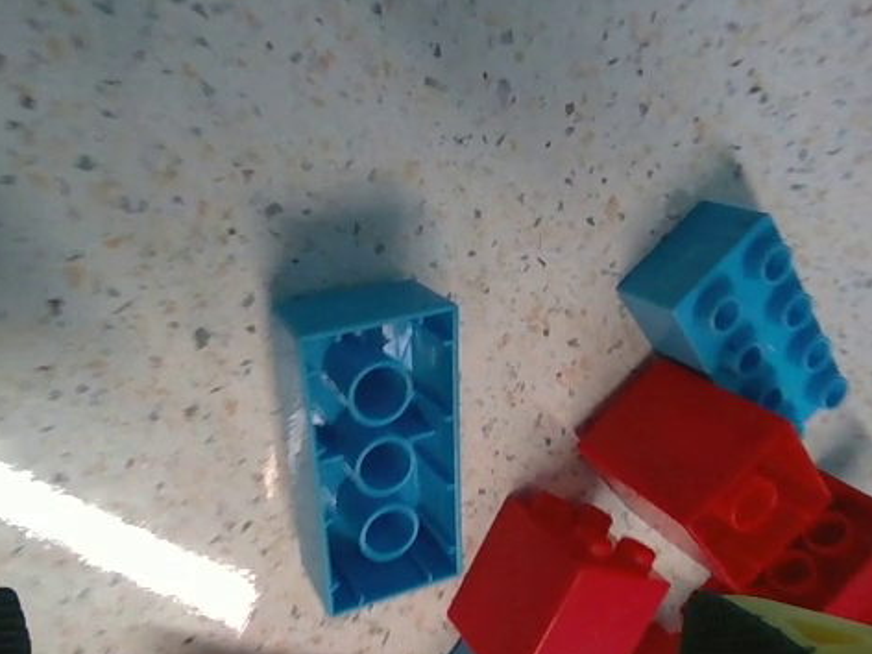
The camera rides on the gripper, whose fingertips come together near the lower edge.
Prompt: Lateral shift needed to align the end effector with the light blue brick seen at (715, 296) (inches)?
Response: I'd say 3.2 in right.

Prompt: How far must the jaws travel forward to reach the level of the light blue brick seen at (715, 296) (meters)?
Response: Approx. 0.083 m.

